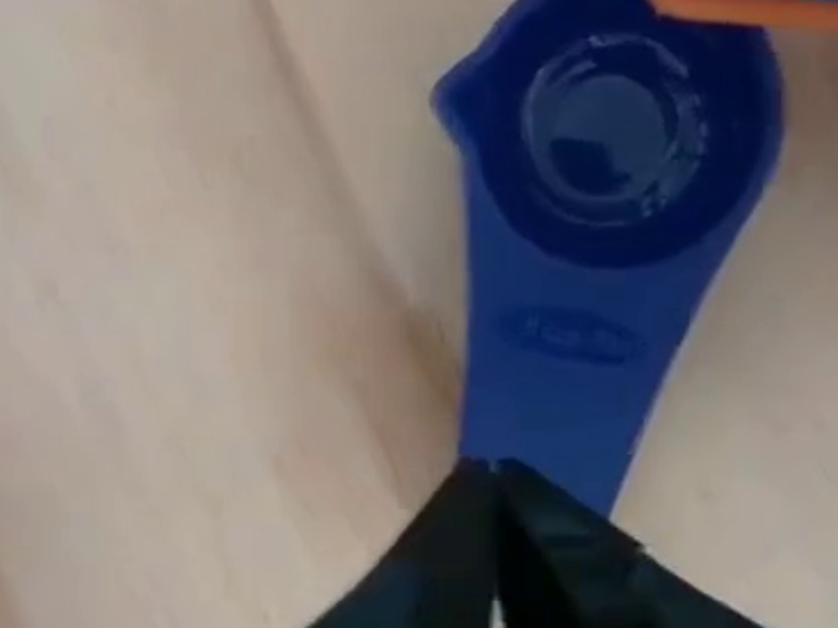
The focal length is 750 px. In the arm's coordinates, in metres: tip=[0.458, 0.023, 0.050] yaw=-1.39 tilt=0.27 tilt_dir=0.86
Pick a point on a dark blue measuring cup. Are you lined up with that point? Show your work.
Dark blue measuring cup: at (606, 197)
Spot straight below the gripper: (511, 443)
Offset right in the picture ≈ 0.016 m
Offset up in the picture ≈ 0.043 m
Picture right, in the arm's axes = (cos(yaw), sin(yaw)) = (cos(-1.39), sin(-1.39)) = (0.180, -0.984)
Picture up, in the arm's axes = (-sin(yaw), cos(yaw)) = (0.984, 0.180)
Move = offset right × picture right + offset up × picture up = 0.016 × (0.180, -0.984) + 0.043 × (0.984, 0.180) = (0.045, -0.008) m
Goal = tip + move = (0.458, 0.023) + (0.045, -0.008) = (0.503, 0.015) m
Length of the move = √(0.045² + (-0.008)²) = 0.046 m
Lined up (within 0.02 m)? 0.046 ≥ 0.02, so no
